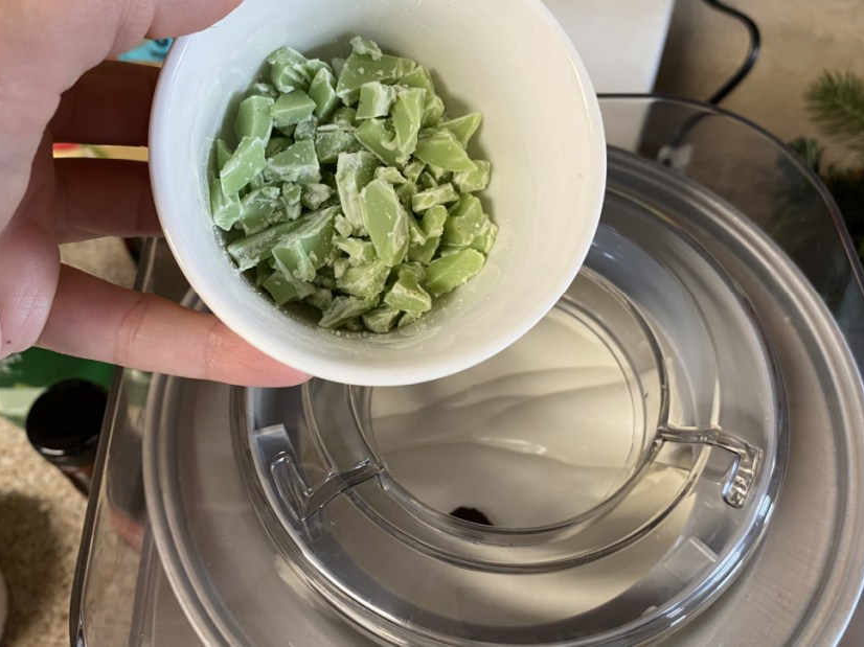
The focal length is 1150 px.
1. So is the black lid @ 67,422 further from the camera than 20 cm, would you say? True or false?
True
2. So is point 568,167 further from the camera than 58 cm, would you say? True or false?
False
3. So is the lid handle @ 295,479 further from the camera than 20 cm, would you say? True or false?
True
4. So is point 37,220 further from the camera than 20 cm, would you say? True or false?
True
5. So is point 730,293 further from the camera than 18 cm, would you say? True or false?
True
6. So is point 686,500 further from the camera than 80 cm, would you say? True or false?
False
